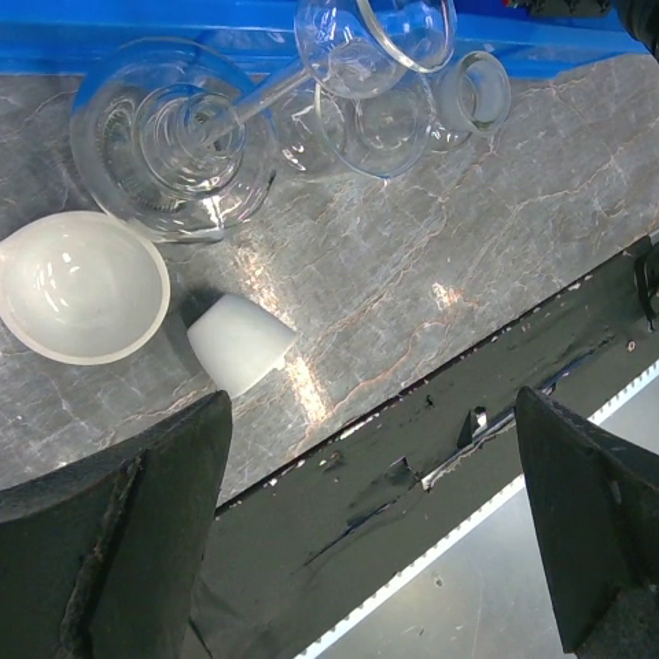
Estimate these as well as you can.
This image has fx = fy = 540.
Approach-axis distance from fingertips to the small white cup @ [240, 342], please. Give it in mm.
It's 72 mm.

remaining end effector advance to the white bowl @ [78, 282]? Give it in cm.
7.8 cm.

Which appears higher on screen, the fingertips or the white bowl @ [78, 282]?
The white bowl @ [78, 282] is higher in the picture.

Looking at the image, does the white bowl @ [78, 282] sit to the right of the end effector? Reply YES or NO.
NO.

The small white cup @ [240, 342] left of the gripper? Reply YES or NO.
YES.

